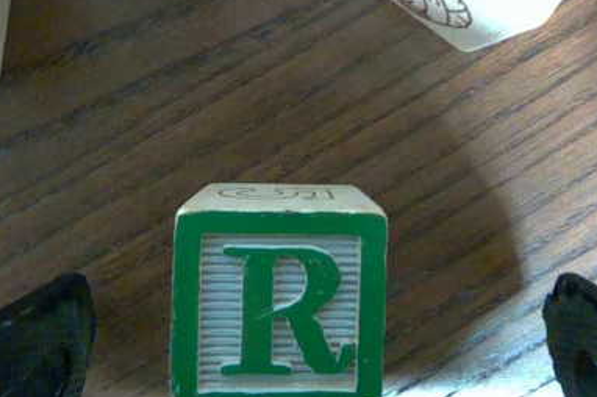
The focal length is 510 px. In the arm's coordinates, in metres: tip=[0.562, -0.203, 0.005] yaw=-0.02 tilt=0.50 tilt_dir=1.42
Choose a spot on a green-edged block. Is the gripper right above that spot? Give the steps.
Green-edged block: at (282, 246)
Spot straight below the gripper: (310, 303)
Gap right in the image ≈ -0.006 m
Gap up in the image ≈ 0.015 m
Image right, in the arm's axes = (cos(yaw), sin(yaw)) = (cos(-0.02), sin(-0.02)) = (1.000, -0.020)
Image up, in the arm's axes = (-sin(yaw), cos(yaw)) = (0.020, 1.000)
Move = gap right · image right + gap up · image up = -0.006 · (1.000, -0.020) + 0.015 · (0.020, 1.000) = (-0.006, 0.015) m
New position = tip + move = (0.562, -0.203) + (-0.006, 0.015) = (0.556, -0.188) m
Length of the move = √((-0.006)² + 0.015²) = 0.016 m
Lined up (within 0.02 m)? 0.016 < 0.02, so yes
